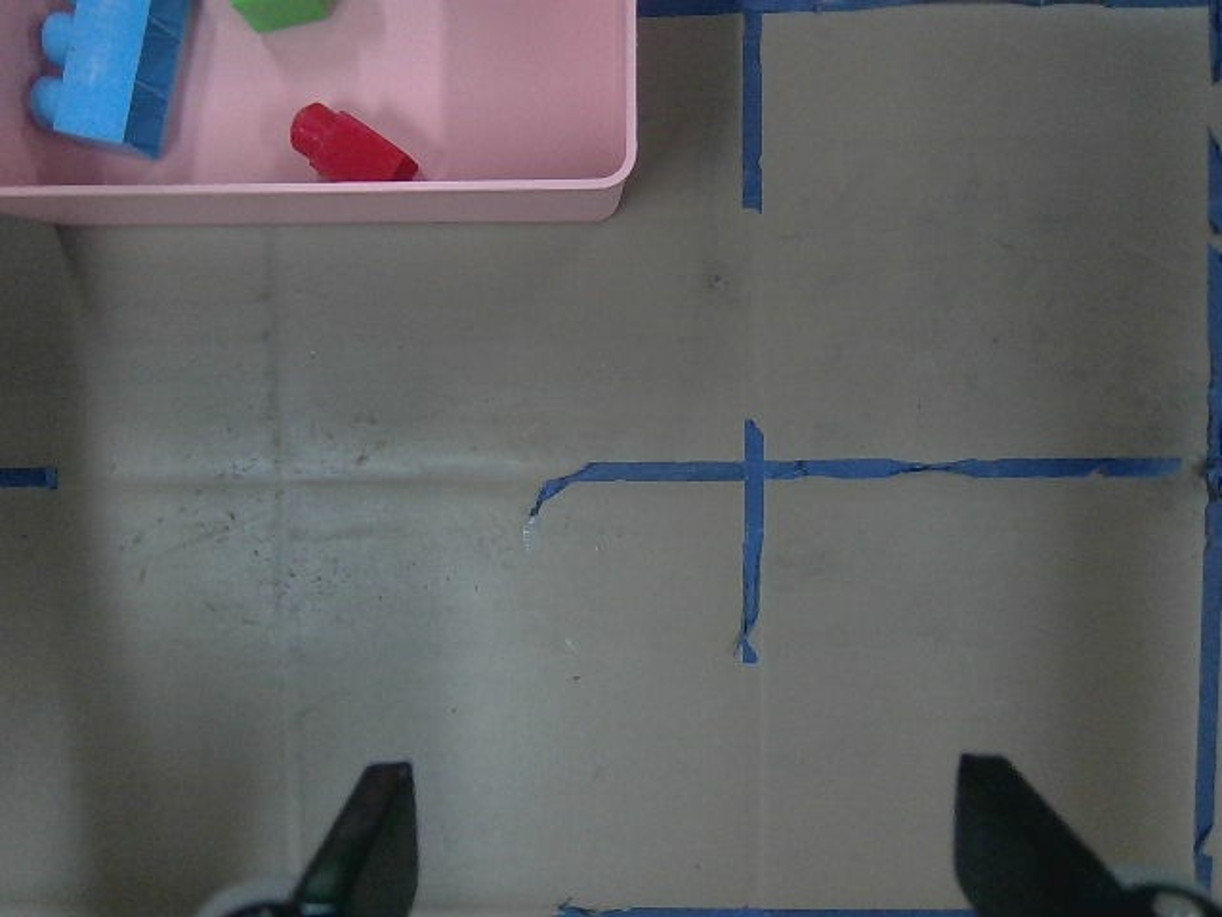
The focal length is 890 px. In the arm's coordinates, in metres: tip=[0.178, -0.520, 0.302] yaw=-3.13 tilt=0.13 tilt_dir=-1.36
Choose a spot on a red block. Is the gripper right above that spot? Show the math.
Red block: at (340, 144)
Where the gripper would land: (656, 579)
Error right in the picture ≈ -0.149 m
Error up in the picture ≈ 0.220 m
Picture right, in the arm's axes = (cos(yaw), sin(yaw)) = (cos(-3.13), sin(-3.13)) = (-1.000, -0.012)
Picture up, in the arm's axes = (-sin(yaw), cos(yaw)) = (0.012, -1.000)
Move = error right × picture right + error up × picture up = -0.149 × (-1.000, -0.012) + 0.220 × (0.012, -1.000) = (0.152, -0.218) m
New position = tip + move = (0.178, -0.520) + (0.152, -0.218) = (0.330, -0.738) m
Length of the move = √(0.152² + (-0.218)²) = 0.266 m
Lined up (within 0.02 m)? 0.266 ≥ 0.02, so no
